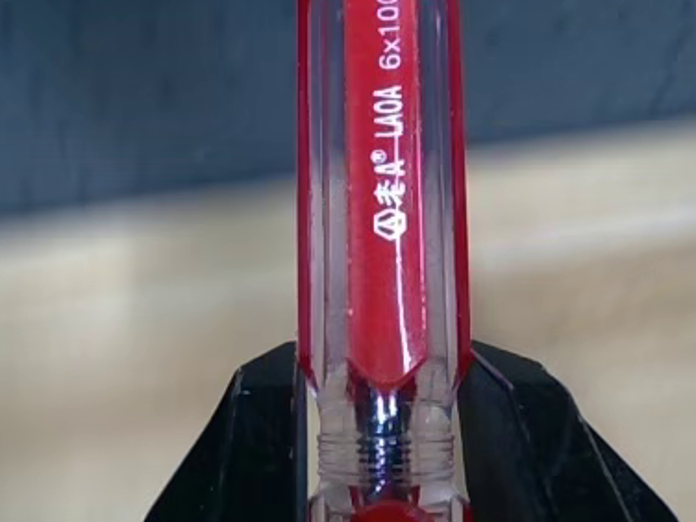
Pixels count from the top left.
(1) What is the distance between the red screwdriver at column 382, row 236 and the spot at column 397, row 247, measured point to point? (in mm)
If it isn't there, say "null".
Solution: 2 mm
(2) Give an estimate of the distance between the spot at column 426, row 393 and the spot at column 376, row 100. (in mm)
Solution: 38 mm
